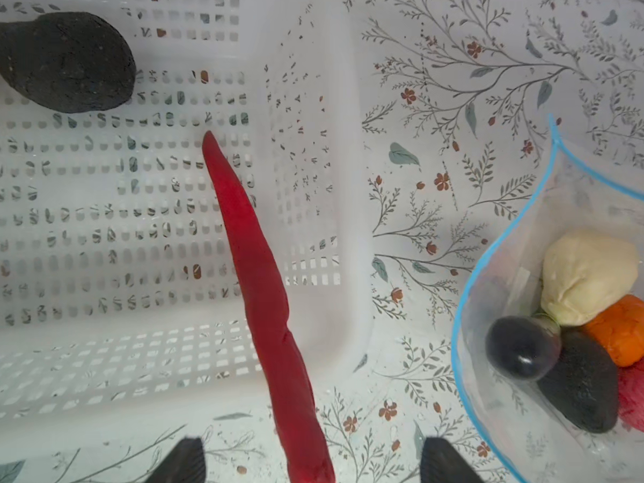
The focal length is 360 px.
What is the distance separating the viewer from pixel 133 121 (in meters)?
0.274

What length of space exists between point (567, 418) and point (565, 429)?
0.046 m

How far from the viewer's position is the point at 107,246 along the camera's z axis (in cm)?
26.1

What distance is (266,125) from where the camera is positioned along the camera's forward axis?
287 mm

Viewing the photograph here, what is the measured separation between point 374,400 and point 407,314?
0.076m

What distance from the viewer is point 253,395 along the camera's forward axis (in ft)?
0.604

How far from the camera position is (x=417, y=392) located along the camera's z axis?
0.322m

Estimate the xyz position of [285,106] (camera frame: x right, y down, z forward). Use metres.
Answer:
(-0.027, -0.090, 0.259)

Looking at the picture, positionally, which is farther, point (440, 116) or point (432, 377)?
point (440, 116)

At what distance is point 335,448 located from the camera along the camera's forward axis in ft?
0.973

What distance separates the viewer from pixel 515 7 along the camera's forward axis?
0.390 meters

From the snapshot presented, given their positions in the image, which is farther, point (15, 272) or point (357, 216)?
point (15, 272)

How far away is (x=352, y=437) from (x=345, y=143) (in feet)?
0.750

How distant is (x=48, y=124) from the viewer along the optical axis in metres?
0.258

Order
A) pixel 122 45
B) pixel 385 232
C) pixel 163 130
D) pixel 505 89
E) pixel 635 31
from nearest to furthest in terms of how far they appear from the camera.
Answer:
pixel 122 45 → pixel 163 130 → pixel 385 232 → pixel 505 89 → pixel 635 31

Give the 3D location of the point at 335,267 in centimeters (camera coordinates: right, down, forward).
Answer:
(0.7, 1.5, 21.9)

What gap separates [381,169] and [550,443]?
30.6 centimetres
